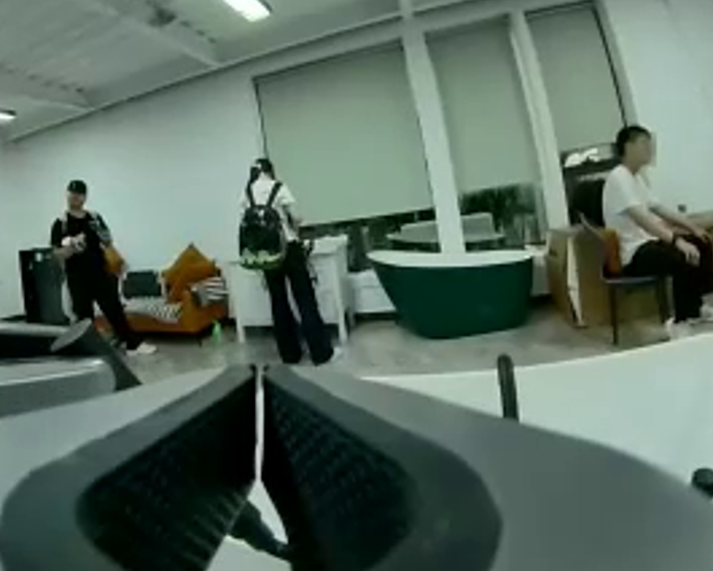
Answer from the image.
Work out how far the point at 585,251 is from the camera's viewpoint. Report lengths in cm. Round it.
Estimated at 265 cm.

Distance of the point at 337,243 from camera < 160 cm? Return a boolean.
False

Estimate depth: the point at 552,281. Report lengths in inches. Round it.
123 in, roughly.

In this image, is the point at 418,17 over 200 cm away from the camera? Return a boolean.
True

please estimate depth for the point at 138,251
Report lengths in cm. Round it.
Maybe 393 cm.

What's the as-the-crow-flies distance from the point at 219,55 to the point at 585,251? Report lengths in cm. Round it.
About 333 cm, straight-line.

